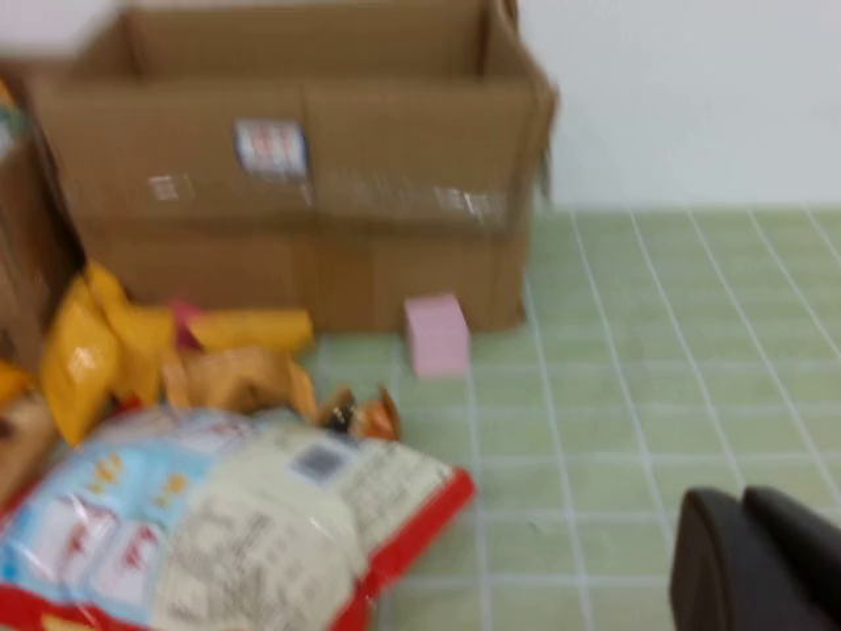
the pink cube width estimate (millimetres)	42
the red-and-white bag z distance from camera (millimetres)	354
